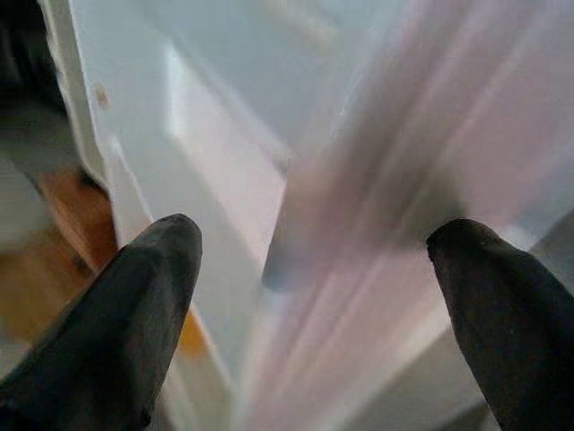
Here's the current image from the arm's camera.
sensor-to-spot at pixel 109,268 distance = 6.9 centimetres
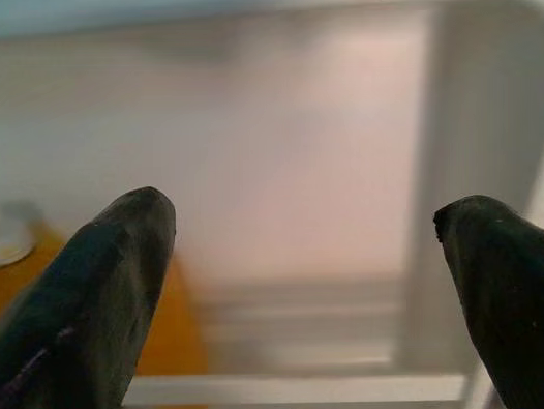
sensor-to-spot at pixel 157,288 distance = 8.8 centimetres
